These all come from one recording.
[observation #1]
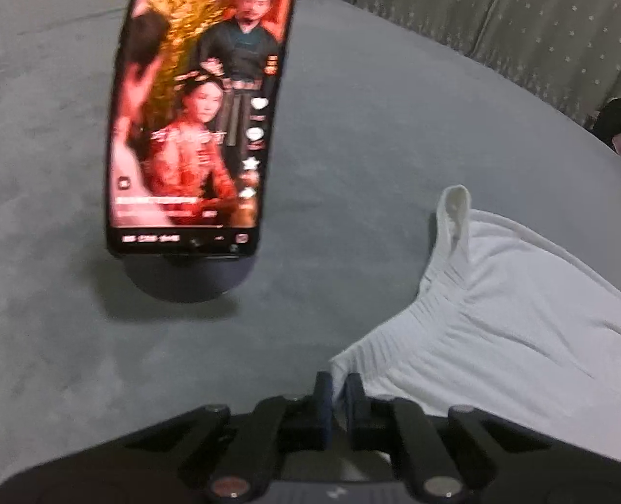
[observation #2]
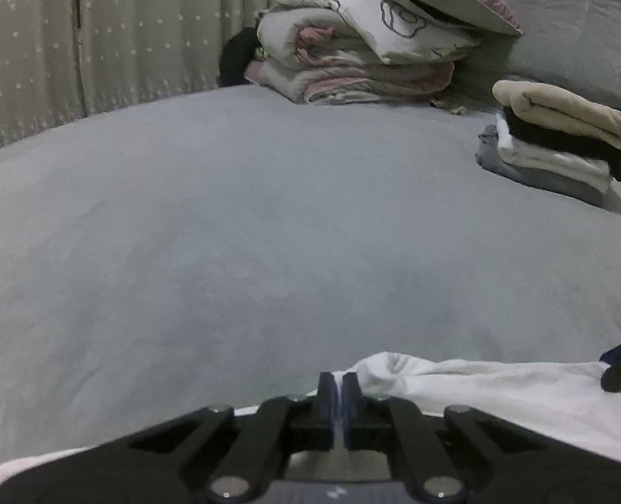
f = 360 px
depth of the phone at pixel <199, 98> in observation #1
approximately 155 mm
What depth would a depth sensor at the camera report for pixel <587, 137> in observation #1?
approximately 979 mm
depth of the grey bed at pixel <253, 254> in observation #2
approximately 262 mm
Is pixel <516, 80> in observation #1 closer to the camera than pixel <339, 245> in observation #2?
no
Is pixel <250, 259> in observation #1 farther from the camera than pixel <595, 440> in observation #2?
yes
